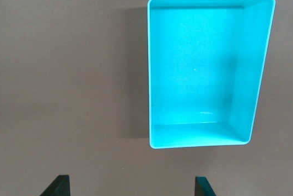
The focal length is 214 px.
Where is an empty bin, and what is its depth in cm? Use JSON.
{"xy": [196, 69], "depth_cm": 54.1}
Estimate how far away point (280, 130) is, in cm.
61.8
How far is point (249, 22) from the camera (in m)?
0.477
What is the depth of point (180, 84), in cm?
55.3
